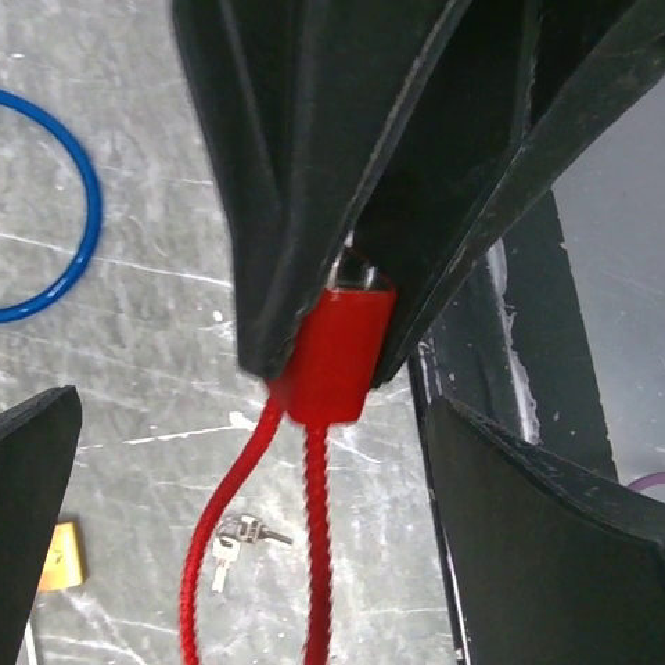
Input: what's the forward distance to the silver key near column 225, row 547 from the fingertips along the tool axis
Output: approximately 2.9 inches
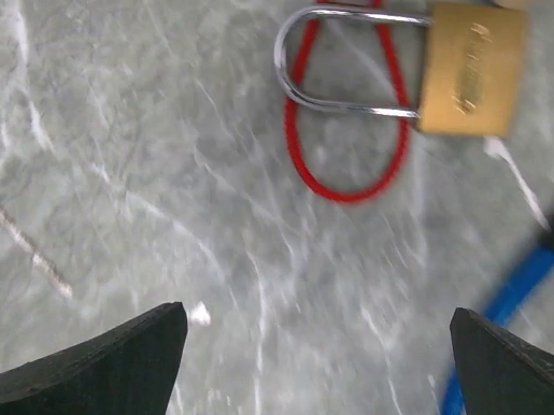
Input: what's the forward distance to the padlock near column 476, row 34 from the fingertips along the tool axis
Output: approximately 5.0 inches
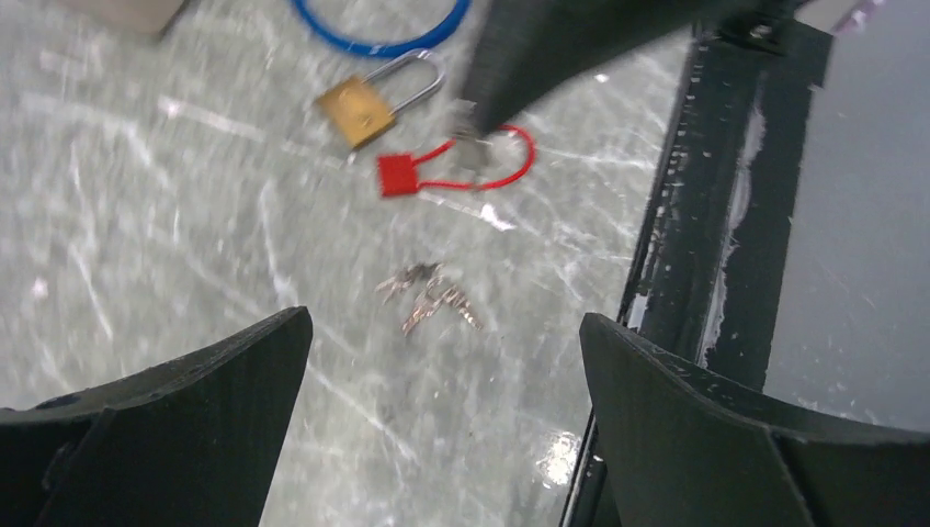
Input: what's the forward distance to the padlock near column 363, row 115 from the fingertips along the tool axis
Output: approximately 10.7 inches
